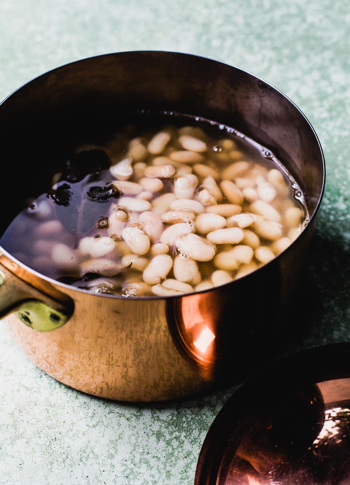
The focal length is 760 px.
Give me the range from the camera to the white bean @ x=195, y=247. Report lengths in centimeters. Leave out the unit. 34
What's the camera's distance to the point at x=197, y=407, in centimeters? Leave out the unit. 32
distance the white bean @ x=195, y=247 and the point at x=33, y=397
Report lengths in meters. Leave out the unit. 0.09
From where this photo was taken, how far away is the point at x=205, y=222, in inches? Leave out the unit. 14
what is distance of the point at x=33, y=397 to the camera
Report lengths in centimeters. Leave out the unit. 32
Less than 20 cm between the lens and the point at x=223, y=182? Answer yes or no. no
